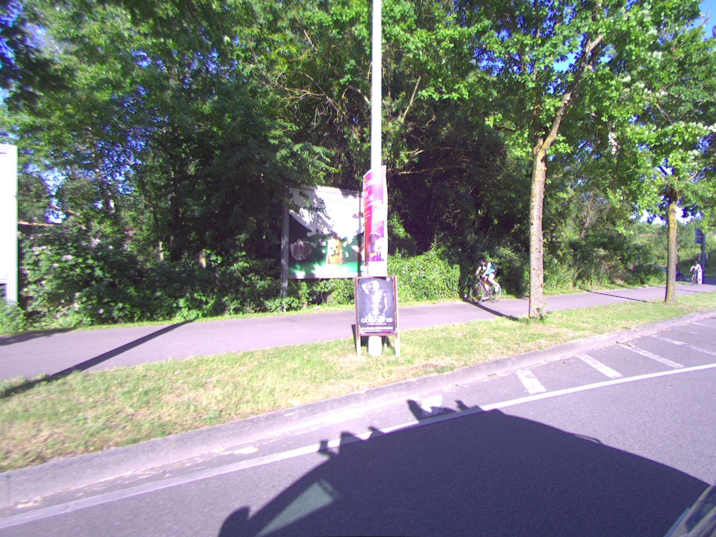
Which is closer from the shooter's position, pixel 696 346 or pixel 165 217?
pixel 696 346

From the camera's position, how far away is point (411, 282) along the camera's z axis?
630 inches

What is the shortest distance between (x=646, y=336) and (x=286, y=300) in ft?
29.0

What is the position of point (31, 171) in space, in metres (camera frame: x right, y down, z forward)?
(-9.74, -2.80, 13.49)

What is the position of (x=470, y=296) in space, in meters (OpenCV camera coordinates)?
(4.06, 0.99, 15.94)

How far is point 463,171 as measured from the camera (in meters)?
18.3

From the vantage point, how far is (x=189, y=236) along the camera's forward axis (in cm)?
1356

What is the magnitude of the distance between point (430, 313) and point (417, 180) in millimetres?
8516

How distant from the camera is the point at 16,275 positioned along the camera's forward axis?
981 cm

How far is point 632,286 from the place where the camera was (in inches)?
964

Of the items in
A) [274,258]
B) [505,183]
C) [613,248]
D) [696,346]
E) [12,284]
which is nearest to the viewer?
[696,346]

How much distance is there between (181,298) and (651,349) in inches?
406

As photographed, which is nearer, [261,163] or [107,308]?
[107,308]

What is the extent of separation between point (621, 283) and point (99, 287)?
26300 millimetres

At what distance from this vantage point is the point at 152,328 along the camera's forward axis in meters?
8.55

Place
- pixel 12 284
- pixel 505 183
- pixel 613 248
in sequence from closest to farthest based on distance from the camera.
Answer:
pixel 12 284, pixel 505 183, pixel 613 248

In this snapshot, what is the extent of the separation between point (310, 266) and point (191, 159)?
4563mm

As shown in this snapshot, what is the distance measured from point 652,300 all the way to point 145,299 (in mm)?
17276

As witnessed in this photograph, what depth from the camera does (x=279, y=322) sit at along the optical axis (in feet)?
31.2

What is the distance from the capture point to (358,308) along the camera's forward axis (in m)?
6.87

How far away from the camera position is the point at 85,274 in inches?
397

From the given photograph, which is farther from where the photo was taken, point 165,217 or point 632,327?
point 165,217

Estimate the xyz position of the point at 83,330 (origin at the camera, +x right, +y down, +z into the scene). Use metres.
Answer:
(-4.92, 1.07, 8.11)
